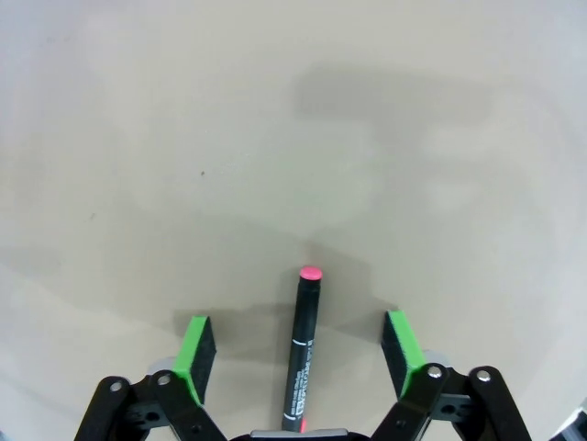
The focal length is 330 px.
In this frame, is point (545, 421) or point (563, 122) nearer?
point (563, 122)

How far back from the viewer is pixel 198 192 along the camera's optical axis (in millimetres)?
133

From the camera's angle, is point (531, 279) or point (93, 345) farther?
point (93, 345)

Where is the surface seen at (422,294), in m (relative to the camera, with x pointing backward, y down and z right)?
(-0.144, 0.030, 0.059)

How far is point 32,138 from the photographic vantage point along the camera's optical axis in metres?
0.126

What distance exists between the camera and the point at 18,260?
14.8cm

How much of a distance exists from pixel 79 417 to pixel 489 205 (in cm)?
30.4

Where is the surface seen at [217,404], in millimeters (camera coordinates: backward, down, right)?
(-171, 102, -44)

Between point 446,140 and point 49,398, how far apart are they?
0.312 metres

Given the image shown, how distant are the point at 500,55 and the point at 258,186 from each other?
119mm

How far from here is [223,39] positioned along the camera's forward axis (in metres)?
0.113

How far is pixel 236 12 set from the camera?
11.0 centimetres

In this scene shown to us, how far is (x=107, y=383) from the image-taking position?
0.087 m

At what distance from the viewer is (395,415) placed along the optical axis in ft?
0.256

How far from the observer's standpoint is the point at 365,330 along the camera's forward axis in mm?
151

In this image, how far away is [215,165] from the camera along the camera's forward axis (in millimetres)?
129

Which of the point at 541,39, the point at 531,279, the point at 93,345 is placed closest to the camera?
the point at 541,39

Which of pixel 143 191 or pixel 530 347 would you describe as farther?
pixel 530 347

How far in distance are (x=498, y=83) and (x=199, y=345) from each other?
0.162 meters

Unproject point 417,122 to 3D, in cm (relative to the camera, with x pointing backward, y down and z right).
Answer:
(-12.1, -4.2, 4.9)

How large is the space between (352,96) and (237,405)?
169 mm

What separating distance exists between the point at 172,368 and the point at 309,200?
82 millimetres

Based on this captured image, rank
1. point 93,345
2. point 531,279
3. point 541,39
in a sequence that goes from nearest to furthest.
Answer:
point 541,39
point 531,279
point 93,345
